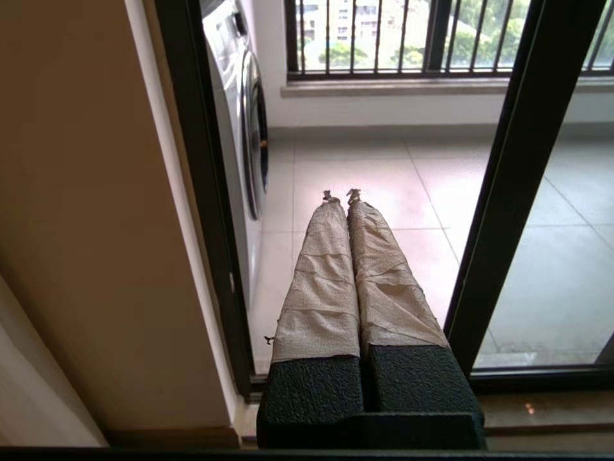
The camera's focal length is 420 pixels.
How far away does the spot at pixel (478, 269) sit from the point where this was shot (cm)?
about 75.5 cm
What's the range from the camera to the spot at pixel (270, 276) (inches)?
about 59.2 in
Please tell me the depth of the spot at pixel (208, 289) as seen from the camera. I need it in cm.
about 81.1 cm
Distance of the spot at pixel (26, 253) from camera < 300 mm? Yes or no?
no
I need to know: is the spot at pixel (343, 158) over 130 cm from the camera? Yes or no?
yes
